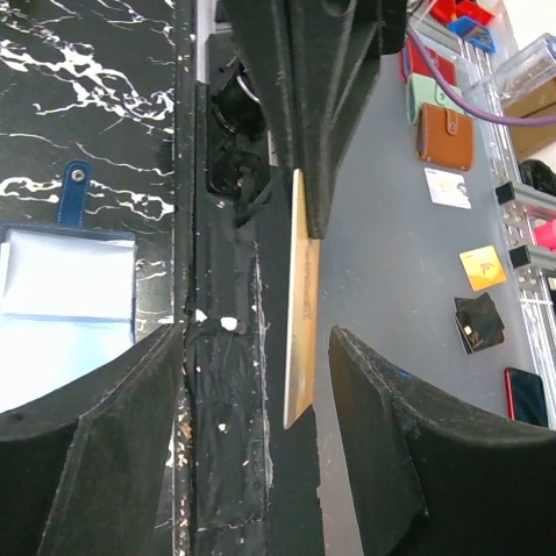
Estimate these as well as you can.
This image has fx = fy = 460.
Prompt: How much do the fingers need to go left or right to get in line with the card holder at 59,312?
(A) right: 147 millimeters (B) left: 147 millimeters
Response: (B) left: 147 millimeters

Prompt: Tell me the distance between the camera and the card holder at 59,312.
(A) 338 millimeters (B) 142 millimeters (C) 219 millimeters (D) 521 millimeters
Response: (A) 338 millimeters

